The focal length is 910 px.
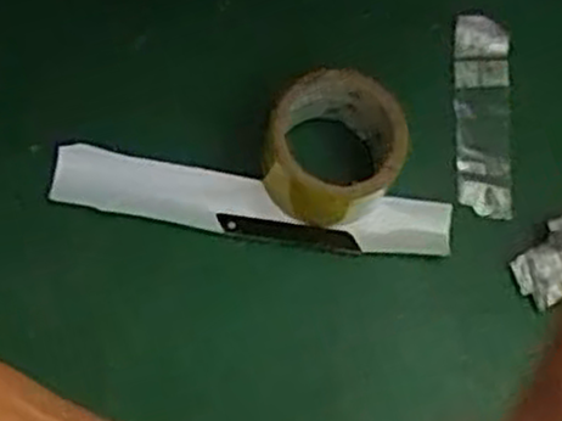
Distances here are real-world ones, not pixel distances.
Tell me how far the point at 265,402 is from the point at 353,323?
8.2cm

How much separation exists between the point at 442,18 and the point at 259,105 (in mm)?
163

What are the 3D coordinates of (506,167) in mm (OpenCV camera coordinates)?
(166, -32, 696)

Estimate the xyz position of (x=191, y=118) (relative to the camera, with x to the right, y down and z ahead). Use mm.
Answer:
(-76, -78, 768)

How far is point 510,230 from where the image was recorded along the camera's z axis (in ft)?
2.23

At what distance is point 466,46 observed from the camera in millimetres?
723

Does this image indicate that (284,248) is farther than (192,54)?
No

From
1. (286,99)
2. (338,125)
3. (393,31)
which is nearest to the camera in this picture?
(286,99)

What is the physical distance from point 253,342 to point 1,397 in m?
0.34

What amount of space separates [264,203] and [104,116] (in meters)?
0.18

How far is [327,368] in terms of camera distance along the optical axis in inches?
24.98

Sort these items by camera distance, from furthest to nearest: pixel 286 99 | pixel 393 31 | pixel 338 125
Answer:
pixel 393 31
pixel 338 125
pixel 286 99

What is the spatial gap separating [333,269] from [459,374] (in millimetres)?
110

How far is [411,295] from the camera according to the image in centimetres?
64.9

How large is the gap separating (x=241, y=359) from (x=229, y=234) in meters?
0.09

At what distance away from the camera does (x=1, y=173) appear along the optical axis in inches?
27.90

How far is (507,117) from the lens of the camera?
71.0cm

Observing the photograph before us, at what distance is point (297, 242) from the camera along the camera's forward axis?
2.146 feet

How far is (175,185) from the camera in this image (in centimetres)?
65.6

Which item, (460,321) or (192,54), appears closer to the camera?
(460,321)

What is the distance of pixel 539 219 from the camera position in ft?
2.23

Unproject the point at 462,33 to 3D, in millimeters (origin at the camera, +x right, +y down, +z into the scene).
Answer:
(141, -138, 726)
